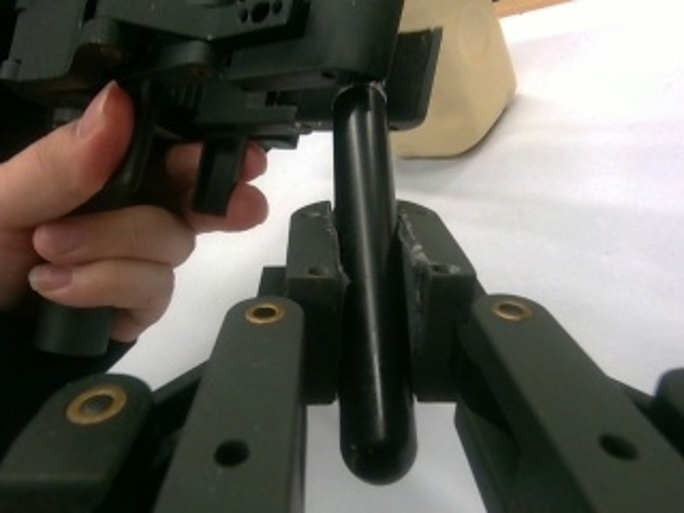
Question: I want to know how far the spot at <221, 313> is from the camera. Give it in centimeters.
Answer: around 33.5 cm

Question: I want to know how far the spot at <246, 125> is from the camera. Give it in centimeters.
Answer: around 15.8 cm

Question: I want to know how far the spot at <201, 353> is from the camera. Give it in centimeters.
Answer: around 31.0 cm

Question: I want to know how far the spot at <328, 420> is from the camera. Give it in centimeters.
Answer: around 21.7 cm

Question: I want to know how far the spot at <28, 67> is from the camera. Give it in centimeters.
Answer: around 13.7 cm

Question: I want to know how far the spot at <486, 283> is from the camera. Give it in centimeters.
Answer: around 22.8 cm

